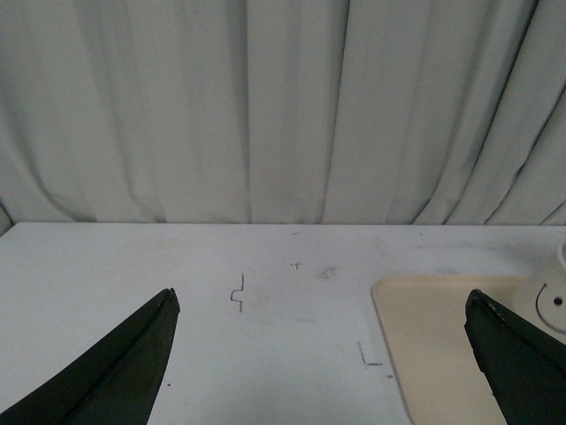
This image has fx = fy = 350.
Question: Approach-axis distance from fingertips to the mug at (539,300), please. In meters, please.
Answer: 0.202 m.

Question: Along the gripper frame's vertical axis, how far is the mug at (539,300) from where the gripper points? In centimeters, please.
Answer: Down by 19.4 cm.

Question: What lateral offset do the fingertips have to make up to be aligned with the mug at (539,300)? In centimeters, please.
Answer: Right by 26.7 cm.

